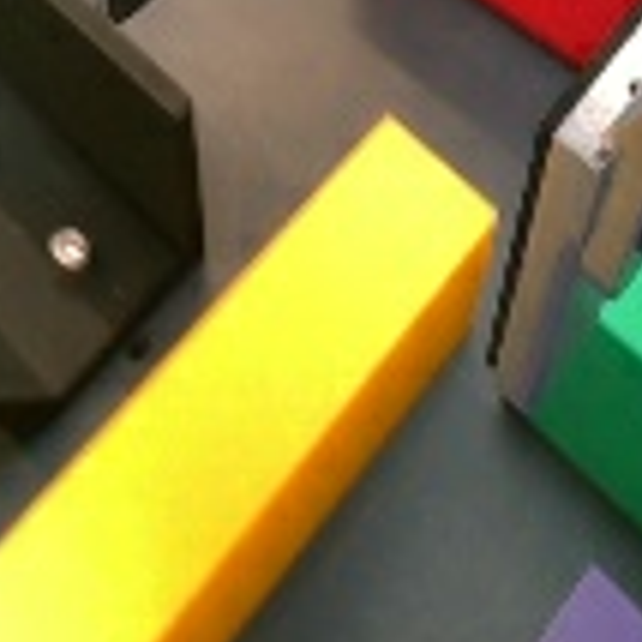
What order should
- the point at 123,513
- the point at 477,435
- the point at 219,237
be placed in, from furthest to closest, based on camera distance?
the point at 219,237 > the point at 477,435 > the point at 123,513

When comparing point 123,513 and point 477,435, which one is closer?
point 123,513

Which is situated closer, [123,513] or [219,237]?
[123,513]

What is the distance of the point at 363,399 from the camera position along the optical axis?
22.2 cm

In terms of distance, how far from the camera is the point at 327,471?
225 millimetres

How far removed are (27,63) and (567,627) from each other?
197 millimetres

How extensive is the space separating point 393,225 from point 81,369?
8.9 centimetres

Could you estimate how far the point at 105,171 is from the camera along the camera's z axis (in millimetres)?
279

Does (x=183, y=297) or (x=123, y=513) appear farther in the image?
(x=183, y=297)

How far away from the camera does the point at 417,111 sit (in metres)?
0.306

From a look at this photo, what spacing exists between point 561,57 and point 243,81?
0.106m

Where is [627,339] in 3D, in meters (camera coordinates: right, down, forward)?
(0.069, 0.003, 0.216)

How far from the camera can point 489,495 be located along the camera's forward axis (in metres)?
0.248

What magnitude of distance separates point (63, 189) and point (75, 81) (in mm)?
28

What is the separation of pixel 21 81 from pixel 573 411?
7.17 inches

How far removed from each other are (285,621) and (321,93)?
0.446 feet

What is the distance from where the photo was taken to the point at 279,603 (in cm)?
23.4

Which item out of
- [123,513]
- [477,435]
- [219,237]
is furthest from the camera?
[219,237]

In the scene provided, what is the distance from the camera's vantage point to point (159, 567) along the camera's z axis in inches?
7.75

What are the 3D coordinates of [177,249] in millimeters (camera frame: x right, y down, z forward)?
(-42, -16, 270)

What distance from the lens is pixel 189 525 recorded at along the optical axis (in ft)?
0.660

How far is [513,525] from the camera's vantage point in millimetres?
244

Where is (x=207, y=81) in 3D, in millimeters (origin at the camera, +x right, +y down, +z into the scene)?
(-38, -60, 310)
